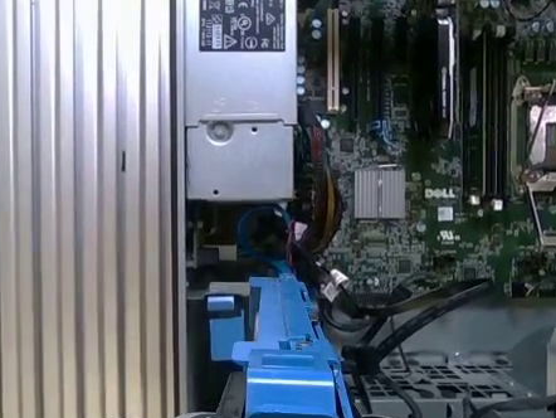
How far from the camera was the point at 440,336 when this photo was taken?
45.8 centimetres

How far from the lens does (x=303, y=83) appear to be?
434 mm

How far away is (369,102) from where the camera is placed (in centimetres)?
44.1

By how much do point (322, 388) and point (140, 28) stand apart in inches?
16.77

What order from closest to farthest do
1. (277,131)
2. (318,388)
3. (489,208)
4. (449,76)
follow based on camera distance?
(318,388), (277,131), (449,76), (489,208)

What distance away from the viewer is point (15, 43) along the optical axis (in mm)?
447

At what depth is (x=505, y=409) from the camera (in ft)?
1.087

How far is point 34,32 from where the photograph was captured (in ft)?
1.473

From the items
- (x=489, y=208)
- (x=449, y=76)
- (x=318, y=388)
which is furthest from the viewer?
(x=489, y=208)

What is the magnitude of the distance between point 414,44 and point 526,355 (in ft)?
0.880

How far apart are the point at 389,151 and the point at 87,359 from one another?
332mm

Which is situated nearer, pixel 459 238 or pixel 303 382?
pixel 303 382

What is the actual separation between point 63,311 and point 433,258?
339 millimetres

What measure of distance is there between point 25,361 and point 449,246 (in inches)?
15.72

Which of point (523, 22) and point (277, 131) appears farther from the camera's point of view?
point (523, 22)

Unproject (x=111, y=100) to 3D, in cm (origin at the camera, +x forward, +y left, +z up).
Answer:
(45.3, 15.3, 10.0)

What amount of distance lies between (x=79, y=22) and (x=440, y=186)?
35.8cm

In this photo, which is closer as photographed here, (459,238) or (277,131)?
(277,131)

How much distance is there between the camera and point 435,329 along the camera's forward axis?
45.8cm

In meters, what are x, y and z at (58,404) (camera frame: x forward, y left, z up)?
(0.440, 0.205, -0.183)

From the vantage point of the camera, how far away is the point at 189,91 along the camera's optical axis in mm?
288

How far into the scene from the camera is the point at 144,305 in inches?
17.76

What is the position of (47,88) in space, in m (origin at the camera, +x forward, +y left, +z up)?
(0.448, 0.212, 0.111)
